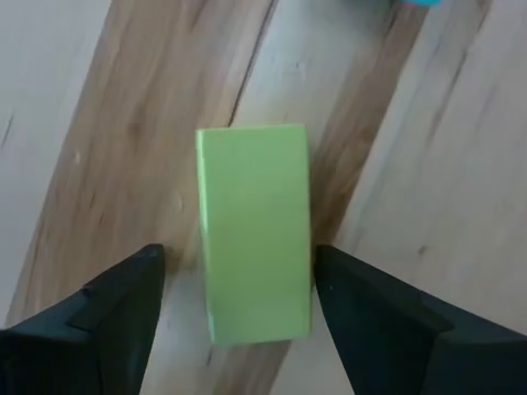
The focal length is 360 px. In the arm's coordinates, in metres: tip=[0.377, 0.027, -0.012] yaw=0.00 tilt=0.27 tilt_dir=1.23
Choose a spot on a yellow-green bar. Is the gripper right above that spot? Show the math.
Yellow-green bar: at (256, 229)
Going straight down, the gripper lands at: (246, 262)
Error right in the image ≈ -0.002 m
Error up in the image ≈ 0.014 m
Image right, in the arm's axes = (cos(yaw), sin(yaw)) = (cos(0.00), sin(0.00)) = (1.000, 0.000)
Image up, in the arm's axes = (-sin(yaw), cos(yaw)) = (0.000, 1.000)
Move = error right × image right + error up × image up = -0.002 × (1.000, 0.000) + 0.014 × (0.000, 1.000) = (-0.002, 0.014) m
Target = tip + move = (0.377, 0.027) + (-0.002, 0.014) = (0.375, 0.041) m
Distance to move = √((-0.002)² + 0.014²) = 0.014 m
Lined up (within 0.02 m)? 0.014 < 0.02, so yes
